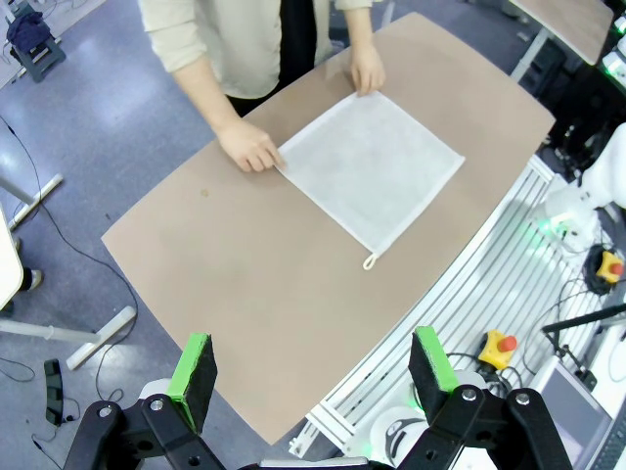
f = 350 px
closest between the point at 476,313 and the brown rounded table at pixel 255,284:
the brown rounded table at pixel 255,284
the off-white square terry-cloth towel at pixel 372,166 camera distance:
31.8 inches
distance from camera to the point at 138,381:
58.7 inches
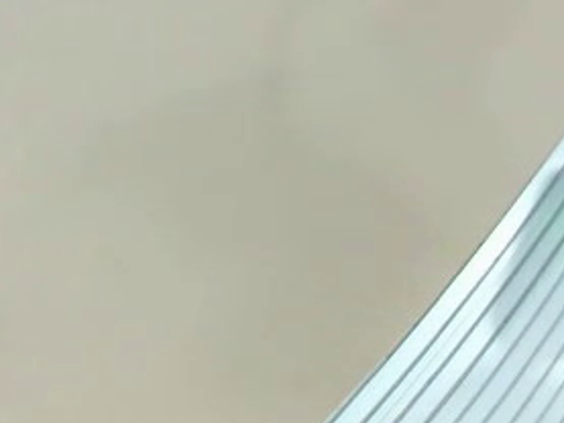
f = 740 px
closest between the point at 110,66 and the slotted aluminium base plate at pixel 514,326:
the point at 110,66
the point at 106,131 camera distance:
30.6 inches
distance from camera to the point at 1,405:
25.6 inches
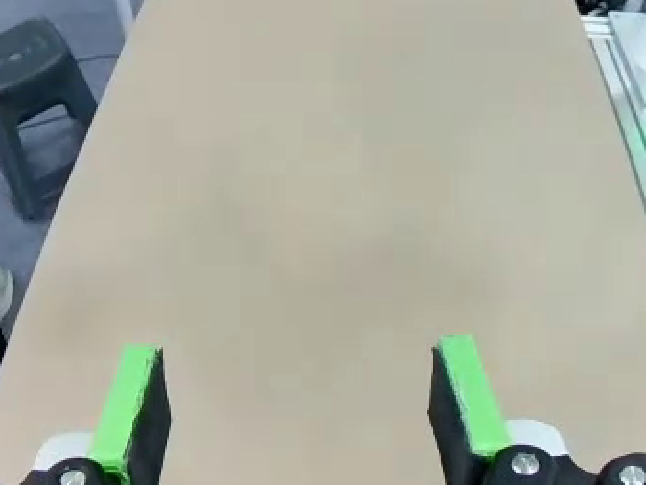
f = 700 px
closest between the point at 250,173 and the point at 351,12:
the point at 250,173
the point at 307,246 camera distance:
25.5 inches
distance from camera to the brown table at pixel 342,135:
28.9 inches
